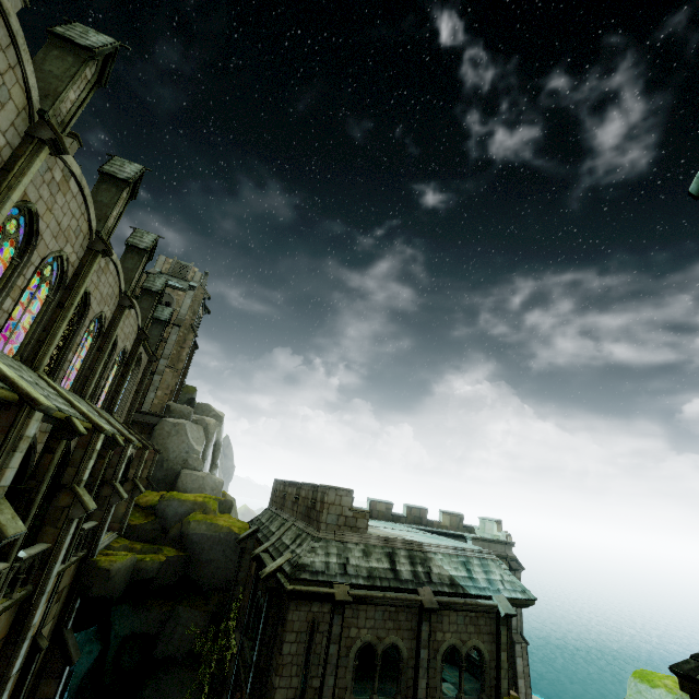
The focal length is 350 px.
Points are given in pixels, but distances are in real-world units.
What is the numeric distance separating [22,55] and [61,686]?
24325 millimetres

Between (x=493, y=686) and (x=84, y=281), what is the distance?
24.3m

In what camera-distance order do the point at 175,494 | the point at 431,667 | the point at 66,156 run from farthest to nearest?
the point at 175,494 > the point at 431,667 > the point at 66,156

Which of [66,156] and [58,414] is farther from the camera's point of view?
[66,156]

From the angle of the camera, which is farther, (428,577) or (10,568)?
(428,577)

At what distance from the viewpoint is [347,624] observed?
43.1 feet

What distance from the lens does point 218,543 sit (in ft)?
77.5

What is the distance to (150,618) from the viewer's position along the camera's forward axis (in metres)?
20.5

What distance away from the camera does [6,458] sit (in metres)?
8.05

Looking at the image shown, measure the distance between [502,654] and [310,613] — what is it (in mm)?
8654

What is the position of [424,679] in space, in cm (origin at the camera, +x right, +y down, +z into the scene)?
(285, 1261, 1334)

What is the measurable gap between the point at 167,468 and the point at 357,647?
24.5 meters

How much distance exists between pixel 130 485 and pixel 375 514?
62.1 feet

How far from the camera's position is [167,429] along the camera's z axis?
32094 mm

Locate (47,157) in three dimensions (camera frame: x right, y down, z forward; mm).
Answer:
(-10011, -6354, 11586)

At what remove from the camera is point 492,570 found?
16.8 metres

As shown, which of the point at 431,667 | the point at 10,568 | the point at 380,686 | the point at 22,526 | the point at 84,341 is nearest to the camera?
the point at 22,526

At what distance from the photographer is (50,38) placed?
11352 millimetres

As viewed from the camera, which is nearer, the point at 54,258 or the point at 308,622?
the point at 308,622

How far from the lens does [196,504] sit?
25672 mm

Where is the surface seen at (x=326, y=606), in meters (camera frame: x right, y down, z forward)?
(-0.88, 9.68, 13.16)

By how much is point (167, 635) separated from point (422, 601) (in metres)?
16.6

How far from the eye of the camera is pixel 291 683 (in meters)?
12.1
